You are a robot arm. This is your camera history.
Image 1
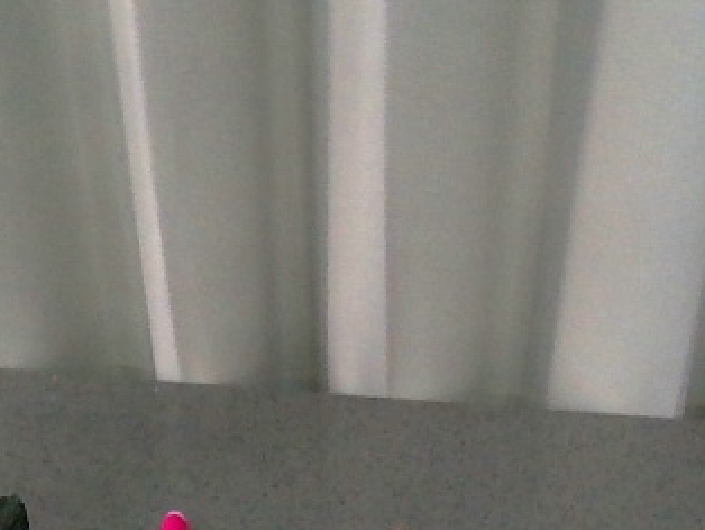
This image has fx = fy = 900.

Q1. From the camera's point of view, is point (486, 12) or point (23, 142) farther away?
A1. point (23, 142)

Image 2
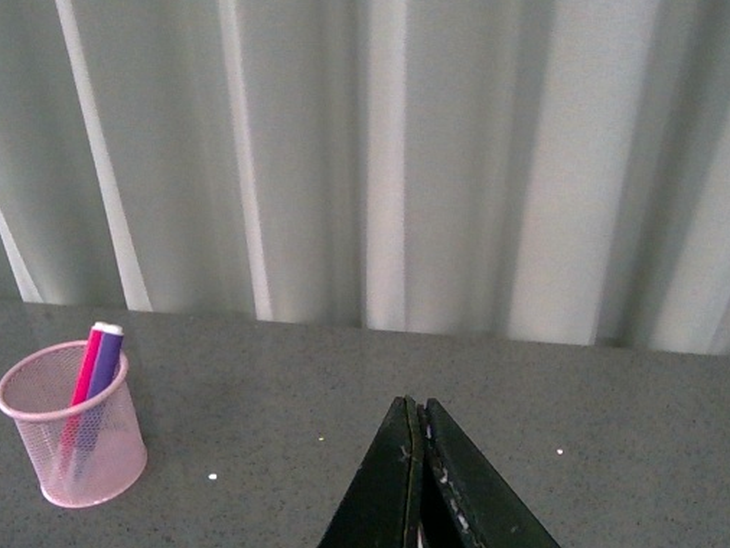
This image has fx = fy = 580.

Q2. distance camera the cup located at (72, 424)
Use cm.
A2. 38.7 cm

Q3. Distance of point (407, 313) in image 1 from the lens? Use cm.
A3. 62.5 cm

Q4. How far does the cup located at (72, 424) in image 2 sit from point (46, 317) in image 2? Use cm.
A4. 34.1 cm

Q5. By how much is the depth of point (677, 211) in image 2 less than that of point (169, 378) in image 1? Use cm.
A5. 10.3 cm

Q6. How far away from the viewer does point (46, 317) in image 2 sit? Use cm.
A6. 67.3 cm

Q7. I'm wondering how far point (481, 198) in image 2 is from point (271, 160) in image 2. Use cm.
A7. 21.4 cm

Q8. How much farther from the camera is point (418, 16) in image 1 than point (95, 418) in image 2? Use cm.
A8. 13.0 cm

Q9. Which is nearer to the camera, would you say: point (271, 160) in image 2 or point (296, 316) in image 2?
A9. point (271, 160) in image 2

